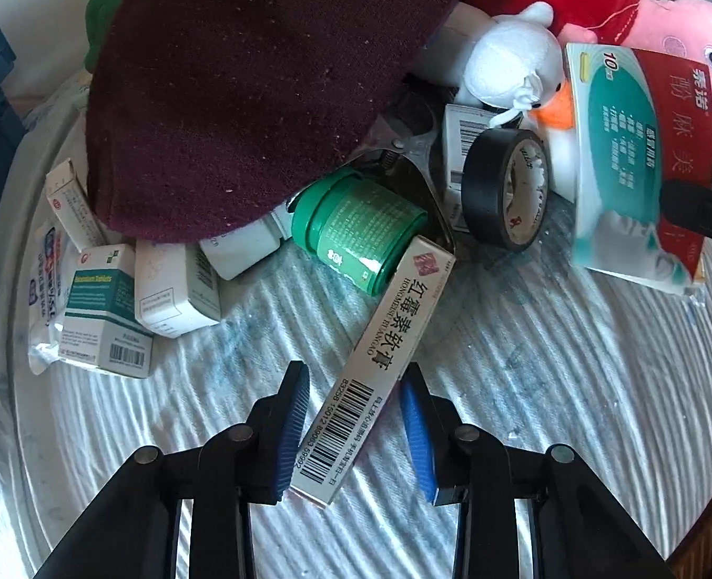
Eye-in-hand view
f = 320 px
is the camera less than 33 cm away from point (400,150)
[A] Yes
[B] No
[A]
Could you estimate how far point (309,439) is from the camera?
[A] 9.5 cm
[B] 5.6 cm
[A]
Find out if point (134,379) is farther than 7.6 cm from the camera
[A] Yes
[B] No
[A]
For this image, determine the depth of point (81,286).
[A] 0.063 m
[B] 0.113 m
[B]
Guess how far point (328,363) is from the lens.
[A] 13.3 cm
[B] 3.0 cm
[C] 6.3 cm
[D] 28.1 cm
[A]
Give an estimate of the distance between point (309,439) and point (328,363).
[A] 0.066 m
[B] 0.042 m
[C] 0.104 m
[B]
